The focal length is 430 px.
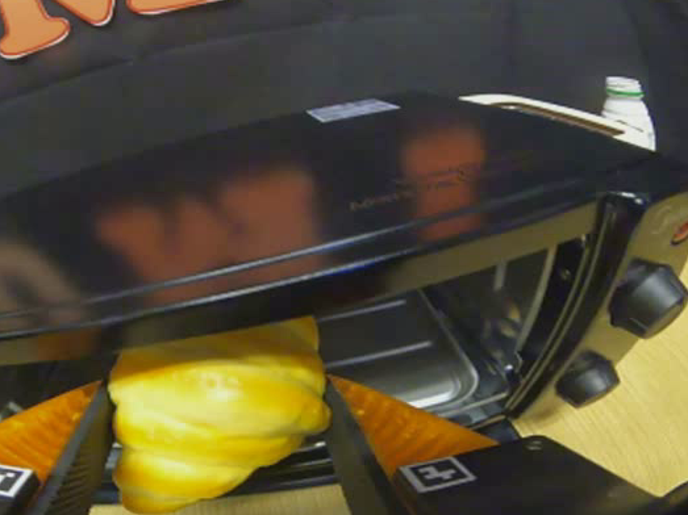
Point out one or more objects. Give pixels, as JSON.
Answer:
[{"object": "plastic bottle", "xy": [625, 105]}, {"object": "black toaster oven", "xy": [286, 210]}]

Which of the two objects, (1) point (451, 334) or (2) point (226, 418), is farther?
(1) point (451, 334)

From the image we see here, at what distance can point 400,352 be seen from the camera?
8.69 inches

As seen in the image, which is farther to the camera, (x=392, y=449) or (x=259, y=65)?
(x=259, y=65)

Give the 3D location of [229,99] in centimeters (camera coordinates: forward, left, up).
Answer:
(61.0, 16.6, 28.3)

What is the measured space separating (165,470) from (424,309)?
17.3 centimetres

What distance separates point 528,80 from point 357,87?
34.3 cm

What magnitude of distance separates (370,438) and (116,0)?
686 millimetres

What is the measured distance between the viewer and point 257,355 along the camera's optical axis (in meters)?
0.12

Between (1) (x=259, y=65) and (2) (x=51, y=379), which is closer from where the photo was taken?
(2) (x=51, y=379)

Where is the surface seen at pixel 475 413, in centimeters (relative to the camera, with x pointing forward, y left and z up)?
(19.6, -7.0, -8.7)

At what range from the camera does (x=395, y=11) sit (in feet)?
1.91

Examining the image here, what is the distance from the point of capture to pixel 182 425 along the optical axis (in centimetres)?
11.1

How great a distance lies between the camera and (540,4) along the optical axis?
60.4 cm

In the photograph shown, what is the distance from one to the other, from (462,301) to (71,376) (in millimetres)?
230

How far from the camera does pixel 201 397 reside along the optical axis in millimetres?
112

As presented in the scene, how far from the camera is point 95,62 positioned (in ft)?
1.69

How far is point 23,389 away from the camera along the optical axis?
0.619 ft
